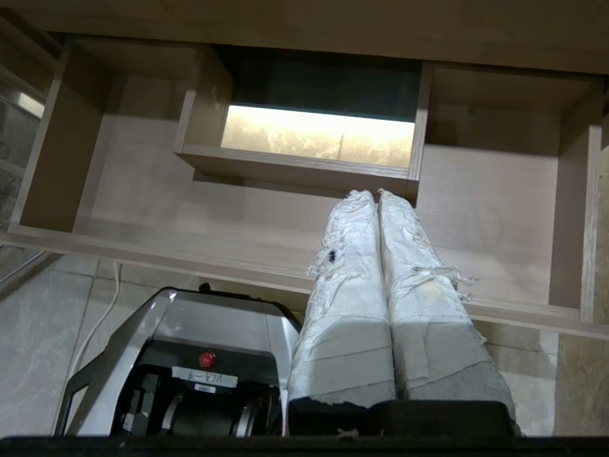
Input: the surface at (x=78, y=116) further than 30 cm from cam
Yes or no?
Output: Yes.
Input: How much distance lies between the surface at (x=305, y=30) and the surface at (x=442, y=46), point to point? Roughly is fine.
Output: 20 cm.
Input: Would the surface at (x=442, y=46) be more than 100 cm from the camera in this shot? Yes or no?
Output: No.
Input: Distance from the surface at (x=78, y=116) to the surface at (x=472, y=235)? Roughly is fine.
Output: 78 cm.
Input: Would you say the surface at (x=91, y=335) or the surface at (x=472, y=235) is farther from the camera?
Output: The surface at (x=91, y=335).
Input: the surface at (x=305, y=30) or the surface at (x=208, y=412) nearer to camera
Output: The surface at (x=305, y=30).
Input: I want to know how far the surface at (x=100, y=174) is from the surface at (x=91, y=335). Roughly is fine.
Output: 45 cm.
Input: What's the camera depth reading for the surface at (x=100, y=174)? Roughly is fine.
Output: 87 cm.
